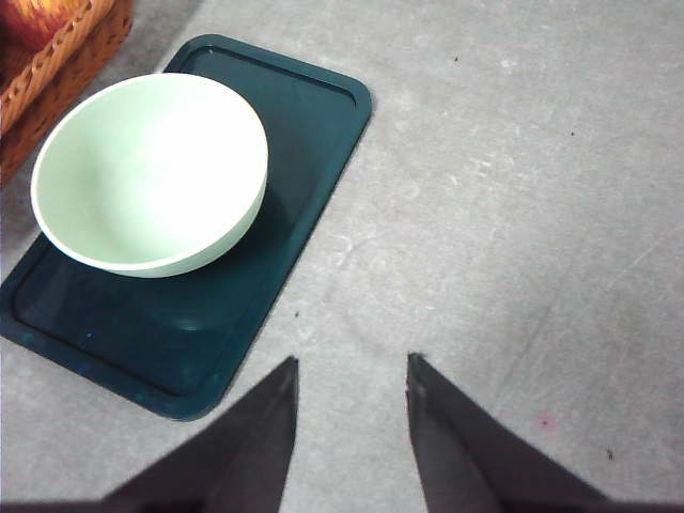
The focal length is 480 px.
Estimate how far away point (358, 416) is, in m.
0.281
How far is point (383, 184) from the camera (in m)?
0.342
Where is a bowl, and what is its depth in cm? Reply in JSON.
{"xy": [150, 170], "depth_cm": 33.1}
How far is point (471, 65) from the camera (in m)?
0.383
